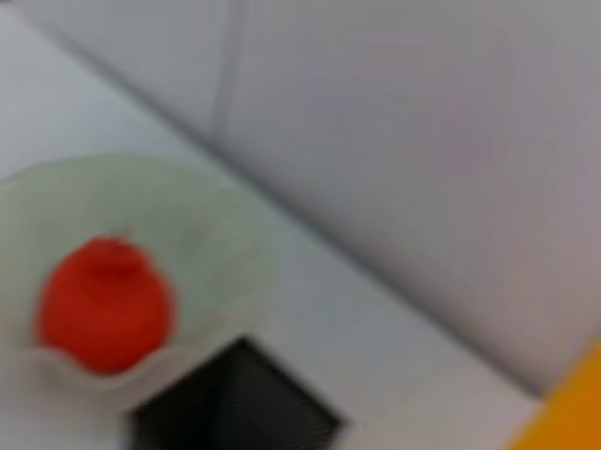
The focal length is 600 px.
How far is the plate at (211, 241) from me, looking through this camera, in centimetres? That's 49 centimetres.
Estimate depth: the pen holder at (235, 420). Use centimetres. That's 33 centimetres.
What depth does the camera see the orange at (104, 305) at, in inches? It's about 15 inches away.
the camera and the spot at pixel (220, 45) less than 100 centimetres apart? yes
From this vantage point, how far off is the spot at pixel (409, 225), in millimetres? The depth is 524 millimetres.
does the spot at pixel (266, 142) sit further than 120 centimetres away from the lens no
